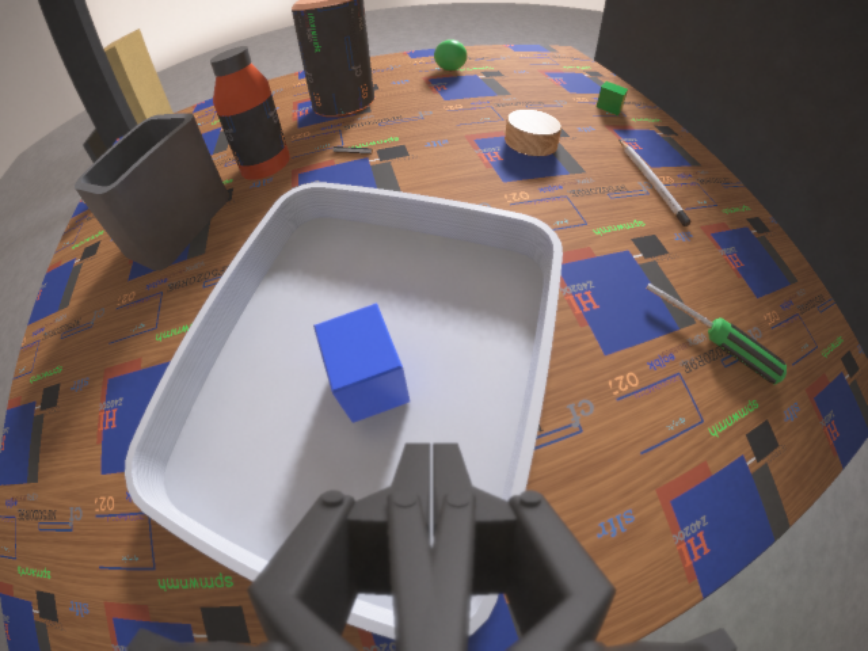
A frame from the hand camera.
Give the lateral move that would center the gripper on the block seen at [362, 362]. (Unit: centimetres) No need to be exact.
3 cm to the left
Pixel [334, 315] is how far from the camera? (Unit: centimetres) No need to be exact.
21 cm
In your own frame, how far and which ways do you need to move to touch the driver bit seen at [353, 149]? (Unit: centimetres) No need to be exact.
7 cm to the left, 16 cm up, 21 cm forward
Distance of the cylinder seen at [532, 132] from the lens? (Unit: centimetres) No need to be exact.
27 cm
Relative move from jaws to the bin seen at [155, 189]? (Unit: centimetres) No need to be exact.
19 cm to the left, 12 cm up, 11 cm forward
State the distance between the gripper fingertips and the tray seen at [273, 400]. (Unit: centimetres) No need to be exact.
11 cm
